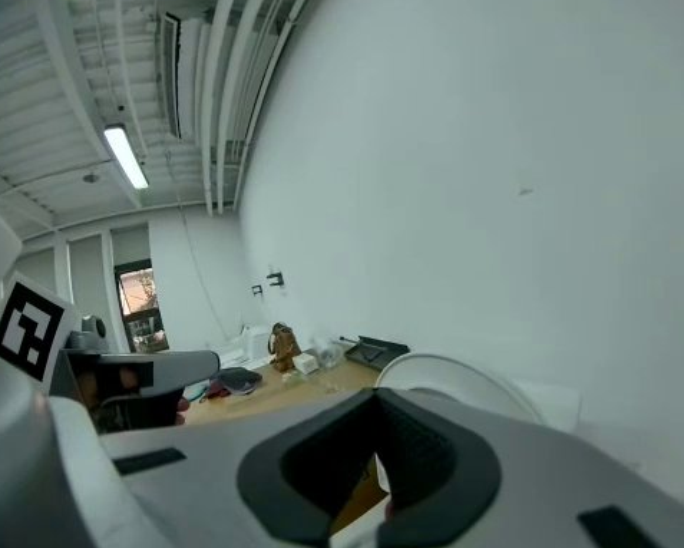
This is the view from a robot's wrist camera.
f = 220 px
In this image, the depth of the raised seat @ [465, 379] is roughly 24 centimetres.
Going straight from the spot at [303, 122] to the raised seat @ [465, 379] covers 127 centimetres.
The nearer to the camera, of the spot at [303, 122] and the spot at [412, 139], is the spot at [412, 139].
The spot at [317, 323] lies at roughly 125 centimetres from the camera.
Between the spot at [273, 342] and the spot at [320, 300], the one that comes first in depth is the spot at [273, 342].
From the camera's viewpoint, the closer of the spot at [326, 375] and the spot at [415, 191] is the spot at [415, 191].
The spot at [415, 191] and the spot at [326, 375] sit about 66 centimetres from each other.
